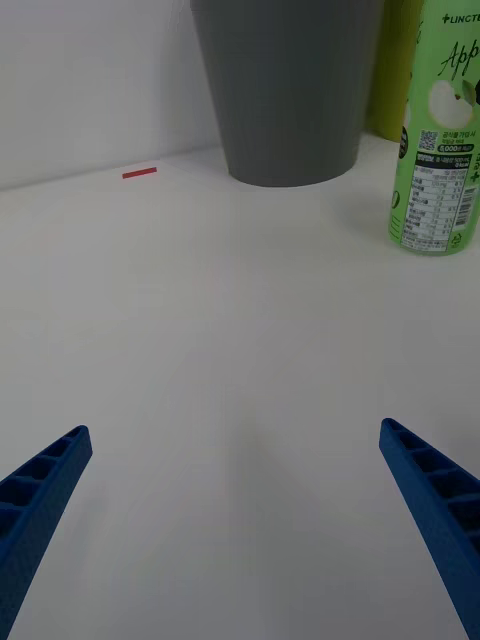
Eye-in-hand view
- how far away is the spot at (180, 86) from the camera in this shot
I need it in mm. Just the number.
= 503
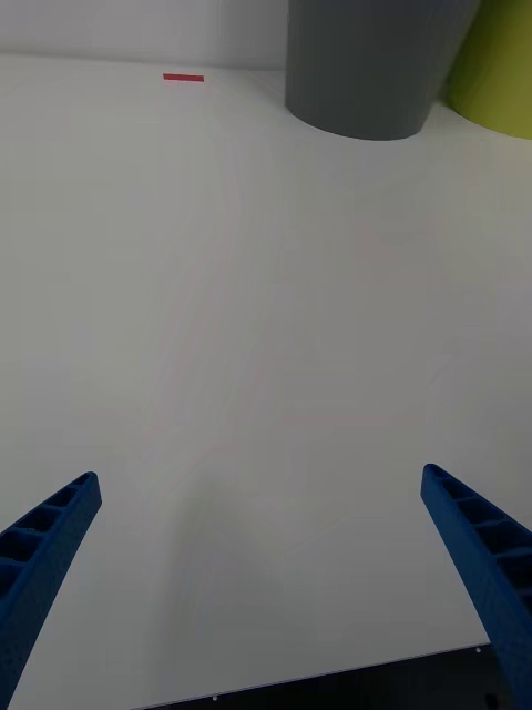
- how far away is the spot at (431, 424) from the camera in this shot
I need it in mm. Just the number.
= 226
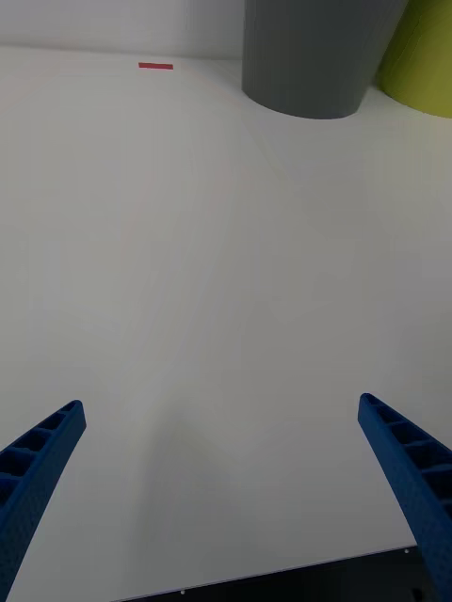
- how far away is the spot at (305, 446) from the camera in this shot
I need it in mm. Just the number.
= 189
